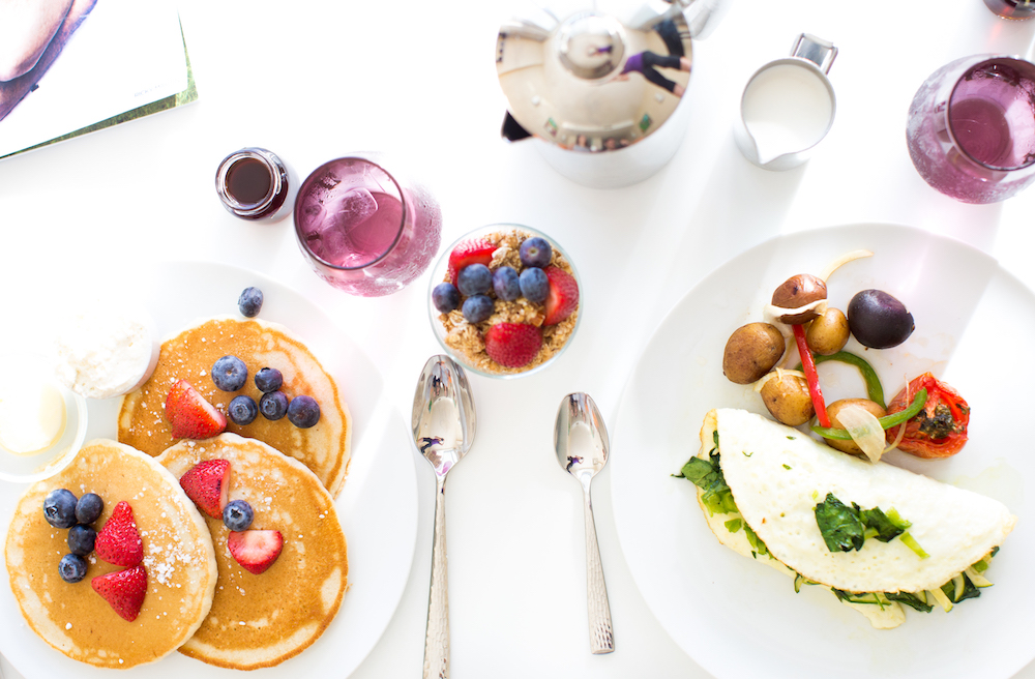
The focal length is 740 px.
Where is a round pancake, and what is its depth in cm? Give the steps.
Position in the image: (290, 579)
Endpoints: (261, 442), (275, 663)
Size in the image = √((275 - 261)² + (663 - 442)²) = 221 px
Actual size ≈ 12.4 cm
Depth = focal length × actual size / size in the image = 740 × 12.4 / 221 = 41.5 cm
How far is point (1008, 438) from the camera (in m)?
0.387
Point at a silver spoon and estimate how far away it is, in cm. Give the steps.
Position in the image: (587, 465)
Endpoints: (577, 394), (603, 651)
Size in the image = √((603 - 577)² + (651 - 394)²) = 258 px
Actual size ≈ 14.5 cm
Depth = focal length × actual size / size in the image = 740 × 14.5 / 258 = 41.6 cm
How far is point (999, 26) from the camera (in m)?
0.405
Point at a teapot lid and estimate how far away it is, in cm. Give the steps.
Position in the image: (593, 76)
Endpoints: (500, 80), (688, 71)
Size in the image = √((688 - 500)² + (80 - 71)²) = 188 px
Actual size ≈ 7.7 cm
Depth = focal length × actual size / size in the image = 740 × 7.7 / 188 = 30.3 cm
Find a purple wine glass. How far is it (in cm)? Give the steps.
Position in the image: (365, 226)
Endpoints: (301, 185), (427, 264)
Size in the image = √((427 - 301)² + (264 - 185)²) = 149 px
Actual size ≈ 7.6 cm
Depth = focal length × actual size / size in the image = 740 × 7.6 / 149 = 37.7 cm
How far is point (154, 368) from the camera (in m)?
0.423
